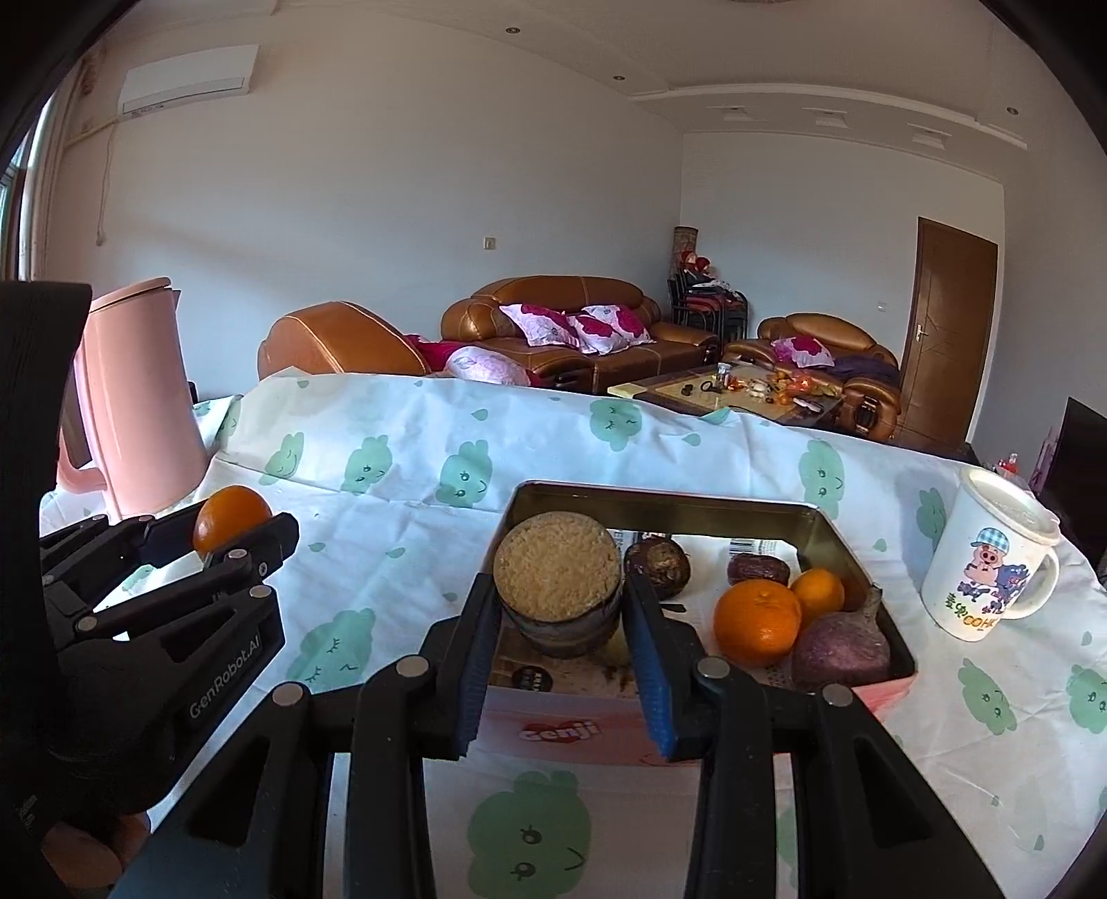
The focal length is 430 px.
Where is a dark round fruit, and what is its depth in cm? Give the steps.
Position in the image: (657, 563)
Endpoints: (634, 543), (685, 586)
Span in the image = sqrt((685 - 634)**2 + (586 - 543)**2) = 67 px
True span ~ 3.8 cm
Distance = focal length * true span / span in the image = 430 * 3.8 / 67 = 24.4 cm
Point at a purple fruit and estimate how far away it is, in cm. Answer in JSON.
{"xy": [840, 647], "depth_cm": 14.2}
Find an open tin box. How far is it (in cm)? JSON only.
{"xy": [691, 503], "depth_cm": 25.6}
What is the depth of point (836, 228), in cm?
291.9
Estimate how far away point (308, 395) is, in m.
0.37
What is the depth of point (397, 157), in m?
1.86
